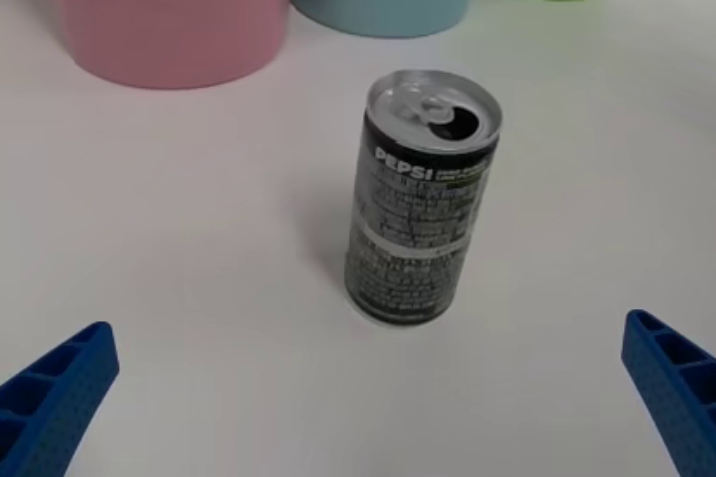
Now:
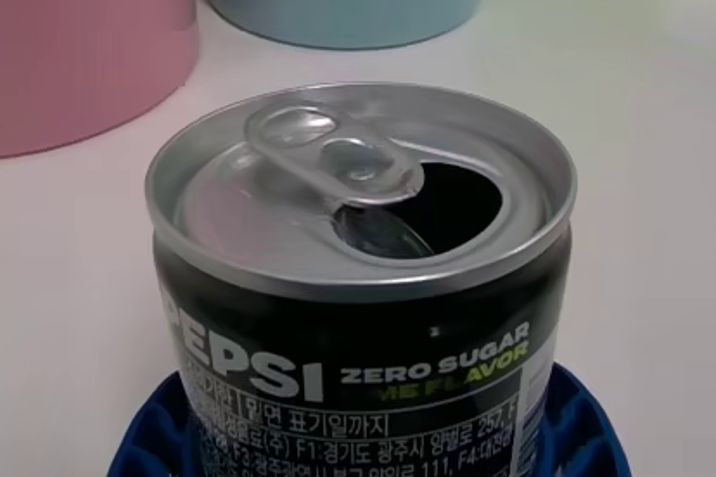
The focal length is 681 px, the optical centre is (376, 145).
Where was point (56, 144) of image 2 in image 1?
[216, 85]
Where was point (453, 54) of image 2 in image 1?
[450, 44]
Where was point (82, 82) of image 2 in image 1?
[235, 49]
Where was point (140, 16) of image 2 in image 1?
[269, 12]
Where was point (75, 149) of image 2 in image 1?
[226, 89]
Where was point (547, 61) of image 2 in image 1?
[509, 52]
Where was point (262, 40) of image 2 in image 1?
[327, 28]
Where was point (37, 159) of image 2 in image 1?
[205, 94]
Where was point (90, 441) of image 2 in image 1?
[271, 223]
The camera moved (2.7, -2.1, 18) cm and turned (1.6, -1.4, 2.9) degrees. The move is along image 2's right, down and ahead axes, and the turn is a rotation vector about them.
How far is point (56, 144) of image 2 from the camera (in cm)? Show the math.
Same point in image 1: (216, 85)
Lens distortion: small
Corrected for the turn = (216, 85) rotated by (-1.6, 1.4, -2.9) degrees = (231, 112)
Parallax in x = 231 - 56 = 175 px
Pixels from centre = 231 - 376 = -145 px
Depth = (focal length * move right - pixels from centre * move ahead) / parallax = (681 * 2.7 - (-145) * 18) / 175 = (1838.7 - (-2610)) / 175 = 4448.7 / 175 = 25.4 cm
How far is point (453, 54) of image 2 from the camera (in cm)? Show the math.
Same point in image 1: (450, 44)
Lens distortion: small
Corrected for the turn = (450, 44) rotated by (-1.6, 1.4, -2.9) degrees = (462, 59)
Parallax in x = 462 - 453 = 9 px, too small to triangulate
Depth ≈ 32.2 cm
